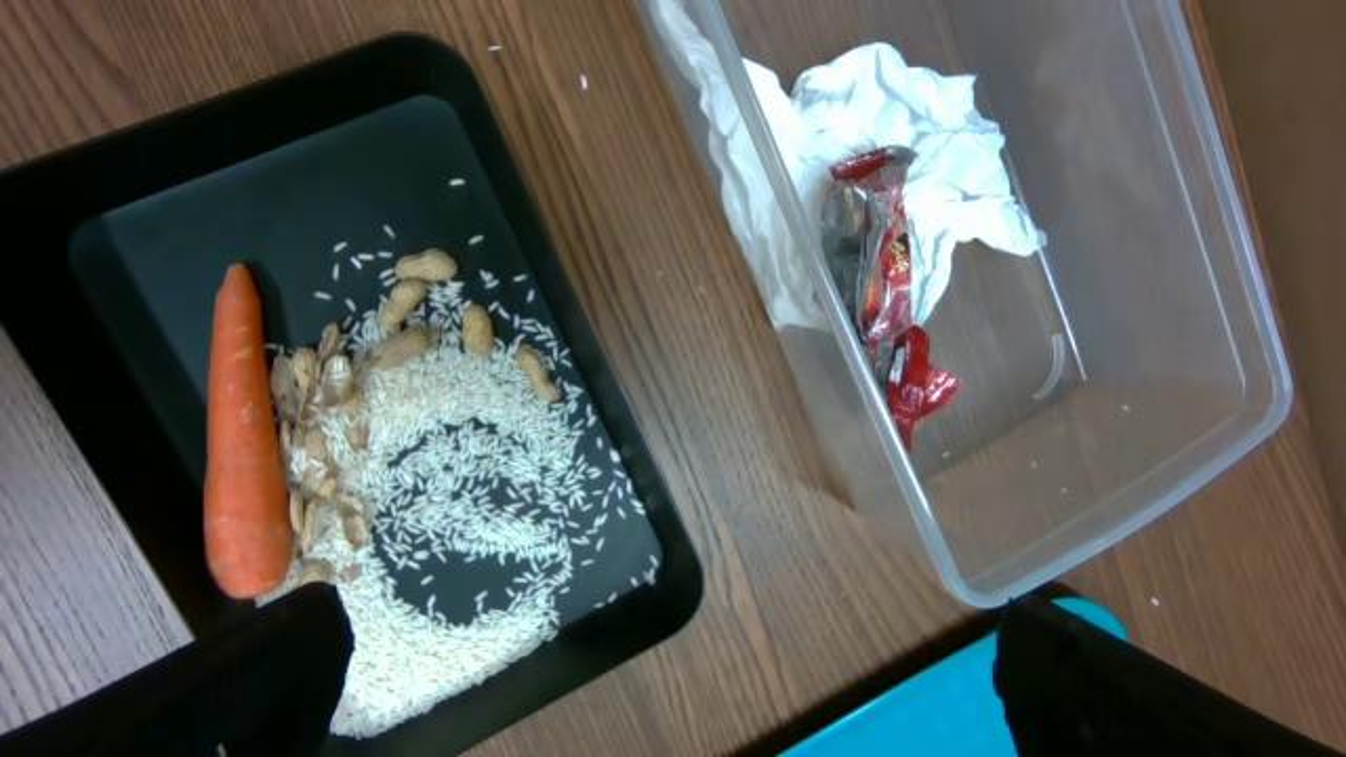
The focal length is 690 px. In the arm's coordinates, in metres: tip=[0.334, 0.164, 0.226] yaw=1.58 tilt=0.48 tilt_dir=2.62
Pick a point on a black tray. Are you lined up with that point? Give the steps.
Black tray: pixel (114, 198)
Going straight down, the gripper lands at: (547, 430)
Error right in the image: about -0.170 m
Error up in the image: about 0.096 m
Image right, in the arm's axes = (cos(yaw), sin(yaw)) = (cos(1.58), sin(1.58)) = (-0.009, 1.000)
Image up, in the arm's axes = (-sin(yaw), cos(yaw)) = (-1.000, -0.009)
Move = error right * image right + error up * image up = -0.170 * (-0.009, 1.000) + 0.096 * (-1.000, -0.009) = (-0.094, -0.171) m
New position = tip + move = (0.334, 0.164) + (-0.094, -0.171) = (0.240, -0.007) m
Length of the move = sqrt((-0.094)^2 + (-0.171)^2) = 0.195 m
Lined up (within 0.02 m)? 0.195 >= 0.02, so no
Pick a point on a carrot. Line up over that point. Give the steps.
Carrot: pixel (249, 537)
Going straight down, the gripper lands at: (547, 430)
Error right in the image: about -0.117 m
Error up in the image: about -0.038 m
Image right, in the arm's axes = (cos(yaw), sin(yaw)) = (cos(1.58), sin(1.58)) = (-0.009, 1.000)
Image up, in the arm's axes = (-sin(yaw), cos(yaw)) = (-1.000, -0.009)
Move = error right * image right + error up * image up = -0.117 * (-0.009, 1.000) + (-0.038) * (-1.000, -0.009) = (0.039, -0.117) m
New position = tip + move = (0.334, 0.164) + (0.039, -0.117) = (0.373, 0.047) m
Length of the move = sqrt(0.039^2 + (-0.117)^2) = 0.123 m
Lined up already (within 0.02 m)? 0.123 >= 0.02, so no
